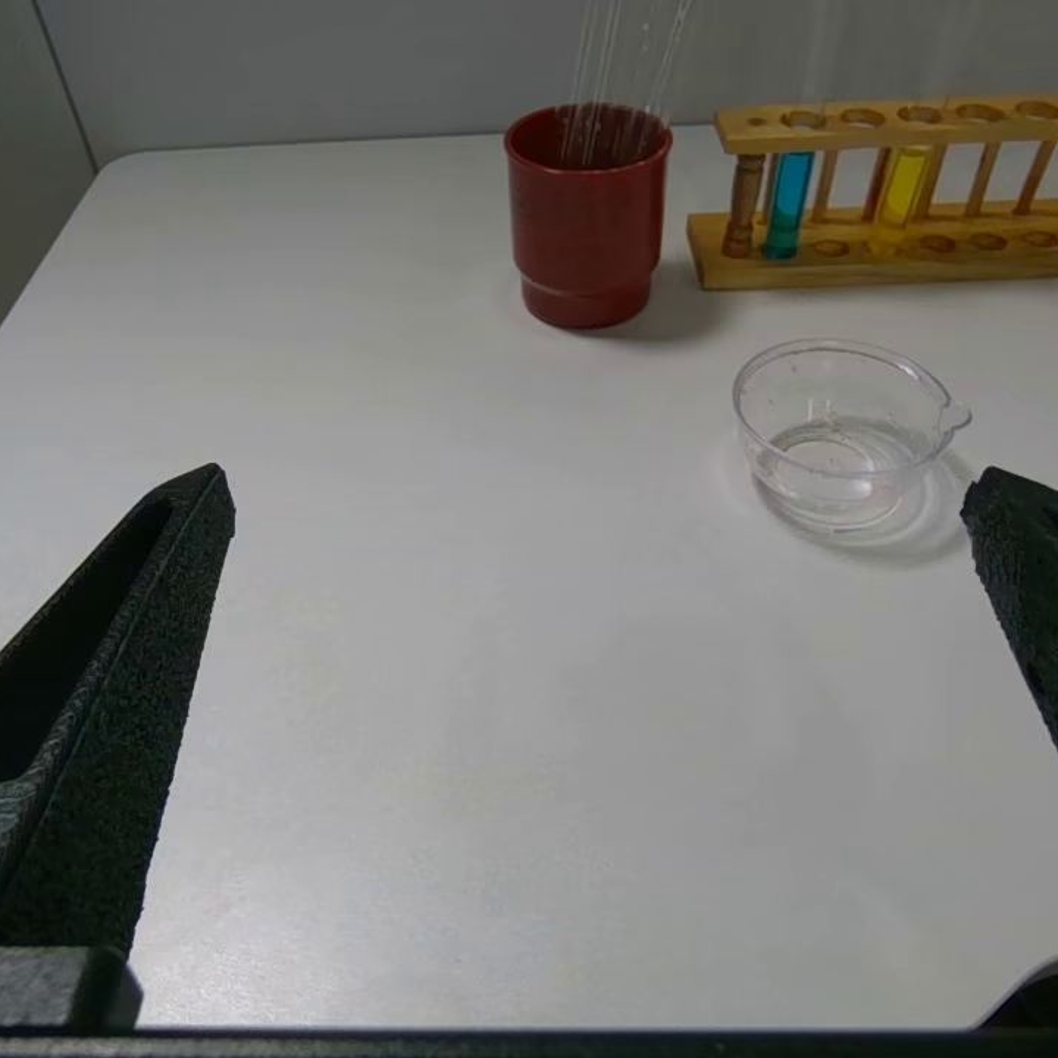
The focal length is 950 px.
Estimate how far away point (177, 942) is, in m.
0.28
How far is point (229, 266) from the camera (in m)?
0.54
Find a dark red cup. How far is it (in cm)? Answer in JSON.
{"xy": [587, 207], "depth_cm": 44.4}
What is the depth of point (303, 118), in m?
0.67
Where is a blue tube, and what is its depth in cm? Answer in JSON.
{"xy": [797, 163], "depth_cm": 48.1}
